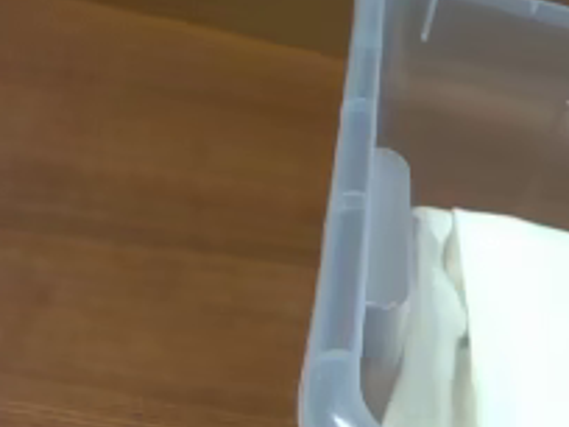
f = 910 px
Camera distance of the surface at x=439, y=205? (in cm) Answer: 41.4
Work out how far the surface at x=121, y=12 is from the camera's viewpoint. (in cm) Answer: 60.8
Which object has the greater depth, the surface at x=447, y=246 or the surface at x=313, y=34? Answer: surface at x=313, y=34
